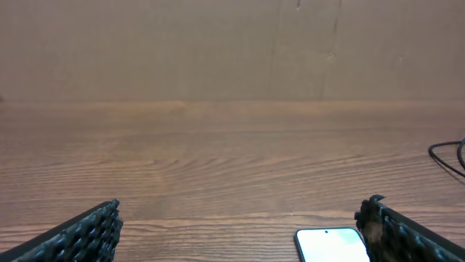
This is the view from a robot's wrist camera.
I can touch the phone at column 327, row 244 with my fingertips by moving 105 mm right, 156 mm down and 108 mm forward.
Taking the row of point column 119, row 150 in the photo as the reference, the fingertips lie below it.
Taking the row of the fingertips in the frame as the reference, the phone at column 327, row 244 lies below it.
